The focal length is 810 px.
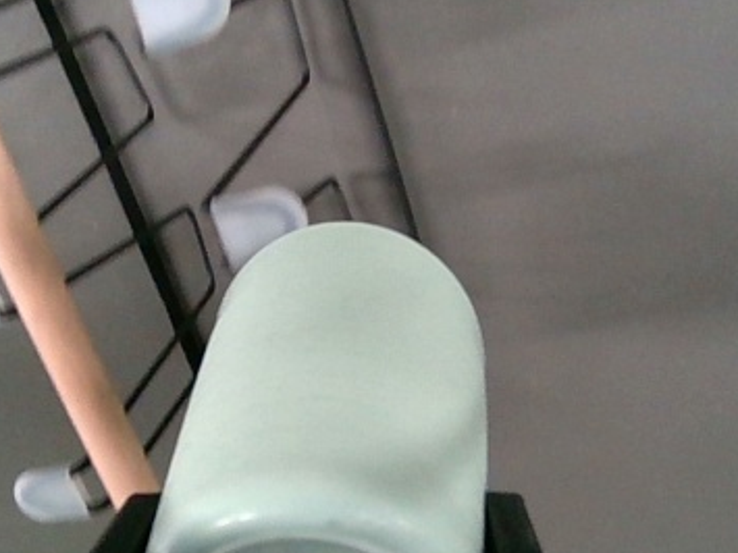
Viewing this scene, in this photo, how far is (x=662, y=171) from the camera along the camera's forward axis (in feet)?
1.15

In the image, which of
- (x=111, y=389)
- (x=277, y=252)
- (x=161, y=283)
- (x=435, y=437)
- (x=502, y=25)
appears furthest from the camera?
(x=161, y=283)

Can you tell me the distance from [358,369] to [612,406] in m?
0.29

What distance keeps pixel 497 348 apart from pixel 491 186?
84mm

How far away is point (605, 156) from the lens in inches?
13.85

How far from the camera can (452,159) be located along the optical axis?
1.184 feet

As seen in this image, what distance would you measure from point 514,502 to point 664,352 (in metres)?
0.26

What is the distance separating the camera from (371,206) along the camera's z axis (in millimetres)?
374

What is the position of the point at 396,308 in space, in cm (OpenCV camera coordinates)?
(0.6, 0.7, 17.0)

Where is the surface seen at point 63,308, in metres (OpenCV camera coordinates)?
(-0.080, 0.008, 0.210)

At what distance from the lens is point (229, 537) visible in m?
0.12

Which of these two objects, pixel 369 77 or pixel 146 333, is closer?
pixel 369 77

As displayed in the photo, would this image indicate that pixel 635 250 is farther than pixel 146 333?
No

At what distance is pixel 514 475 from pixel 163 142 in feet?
0.81

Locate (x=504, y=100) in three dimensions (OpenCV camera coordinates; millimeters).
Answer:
(58, -76, 347)

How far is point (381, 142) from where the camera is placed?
0.36m

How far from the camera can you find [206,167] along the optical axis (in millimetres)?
376

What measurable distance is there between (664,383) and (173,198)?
25.5 cm

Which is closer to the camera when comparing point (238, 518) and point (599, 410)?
point (238, 518)

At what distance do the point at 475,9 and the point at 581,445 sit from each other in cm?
22.4

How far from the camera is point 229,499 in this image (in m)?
0.12

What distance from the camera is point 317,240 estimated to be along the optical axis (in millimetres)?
192

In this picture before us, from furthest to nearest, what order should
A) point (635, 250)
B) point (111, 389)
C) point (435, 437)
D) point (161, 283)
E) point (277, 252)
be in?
point (161, 283) > point (635, 250) > point (111, 389) > point (277, 252) > point (435, 437)
